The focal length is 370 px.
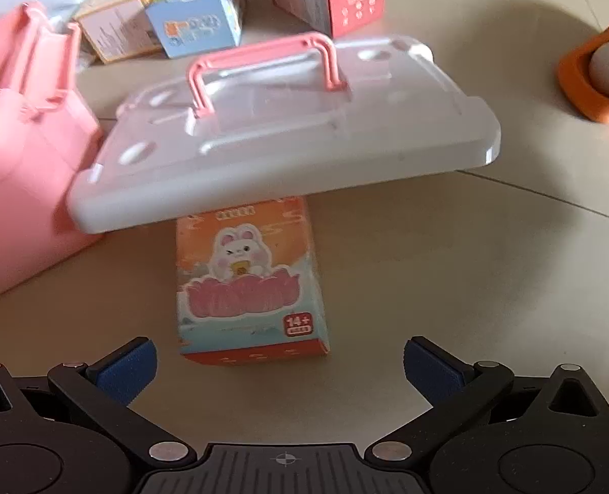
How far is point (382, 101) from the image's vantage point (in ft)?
0.707

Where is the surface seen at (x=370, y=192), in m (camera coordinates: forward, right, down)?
(0.268, 0.047, -0.039)

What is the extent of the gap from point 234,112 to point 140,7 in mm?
208

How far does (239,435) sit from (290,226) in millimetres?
141

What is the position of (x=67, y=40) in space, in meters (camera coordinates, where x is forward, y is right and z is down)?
(0.206, -0.170, -0.152)

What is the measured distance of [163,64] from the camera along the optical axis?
351 millimetres

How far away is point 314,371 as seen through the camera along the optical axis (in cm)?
22.9

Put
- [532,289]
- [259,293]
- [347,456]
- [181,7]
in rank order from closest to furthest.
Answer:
[347,456]
[259,293]
[532,289]
[181,7]

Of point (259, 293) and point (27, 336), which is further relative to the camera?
point (27, 336)

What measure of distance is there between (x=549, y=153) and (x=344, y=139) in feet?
0.685

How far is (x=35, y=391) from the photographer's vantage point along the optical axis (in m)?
0.068

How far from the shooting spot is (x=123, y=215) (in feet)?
0.645

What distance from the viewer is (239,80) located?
26.2 centimetres

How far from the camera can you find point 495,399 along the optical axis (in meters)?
0.073

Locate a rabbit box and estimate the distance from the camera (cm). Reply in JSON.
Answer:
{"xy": [251, 282], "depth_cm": 17.9}

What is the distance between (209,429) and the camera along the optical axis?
22.4cm

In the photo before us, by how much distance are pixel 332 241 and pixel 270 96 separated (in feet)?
0.348

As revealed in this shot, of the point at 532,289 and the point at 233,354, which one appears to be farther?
the point at 532,289
